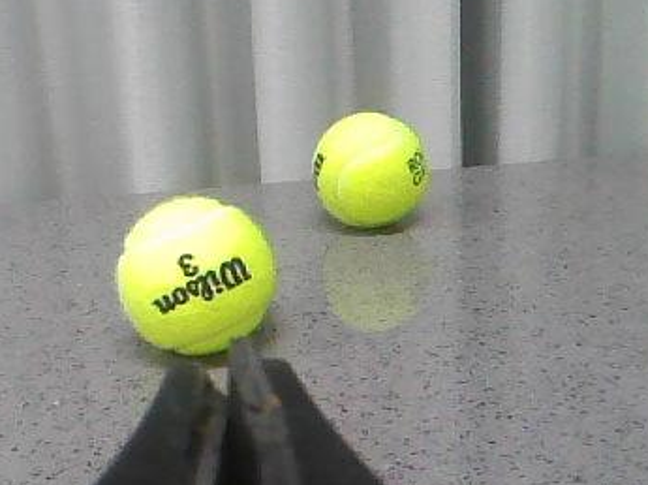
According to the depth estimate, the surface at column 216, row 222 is 38.2 cm from the camera.
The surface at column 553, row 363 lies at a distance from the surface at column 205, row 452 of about 30.8 cm.
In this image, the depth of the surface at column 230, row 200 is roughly 63.8 cm.
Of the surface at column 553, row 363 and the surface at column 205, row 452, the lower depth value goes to the surface at column 205, row 452.
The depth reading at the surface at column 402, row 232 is 54.9 cm.
